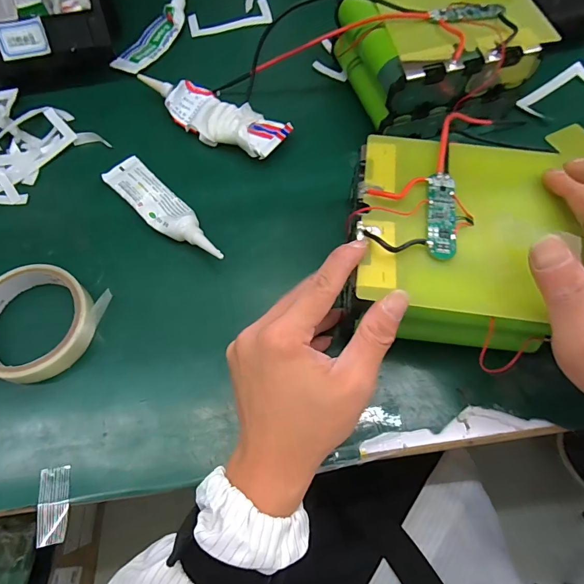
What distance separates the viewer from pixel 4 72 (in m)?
0.403

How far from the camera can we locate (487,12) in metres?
0.356

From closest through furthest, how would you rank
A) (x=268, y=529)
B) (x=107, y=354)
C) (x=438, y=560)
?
1. (x=268, y=529)
2. (x=107, y=354)
3. (x=438, y=560)

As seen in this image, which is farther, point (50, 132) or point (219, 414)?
point (50, 132)

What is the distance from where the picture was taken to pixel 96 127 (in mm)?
391

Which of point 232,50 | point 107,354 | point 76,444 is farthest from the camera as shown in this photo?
point 232,50

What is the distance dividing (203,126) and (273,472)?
315 mm

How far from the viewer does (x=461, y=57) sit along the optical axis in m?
0.336

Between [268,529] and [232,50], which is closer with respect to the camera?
[268,529]

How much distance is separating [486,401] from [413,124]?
0.260 meters

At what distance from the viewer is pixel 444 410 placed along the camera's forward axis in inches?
11.10

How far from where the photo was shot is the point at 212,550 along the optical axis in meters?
0.203

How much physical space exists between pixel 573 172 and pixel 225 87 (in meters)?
0.333

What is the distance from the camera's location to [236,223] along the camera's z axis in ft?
1.158

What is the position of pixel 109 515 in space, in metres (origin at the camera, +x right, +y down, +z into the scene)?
(-0.437, 0.533, 0.877)

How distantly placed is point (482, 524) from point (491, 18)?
18.35 inches

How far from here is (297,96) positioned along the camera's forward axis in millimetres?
429

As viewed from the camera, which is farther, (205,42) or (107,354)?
(205,42)

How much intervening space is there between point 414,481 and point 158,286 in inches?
13.22

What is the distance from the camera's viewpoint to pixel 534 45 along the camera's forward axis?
345 millimetres

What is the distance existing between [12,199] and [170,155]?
15.5cm

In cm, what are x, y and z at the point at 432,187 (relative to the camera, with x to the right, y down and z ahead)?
(9.5, -7.1, 27.5)

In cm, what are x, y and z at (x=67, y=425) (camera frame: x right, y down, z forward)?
(-16.4, 9.8, 26.9)
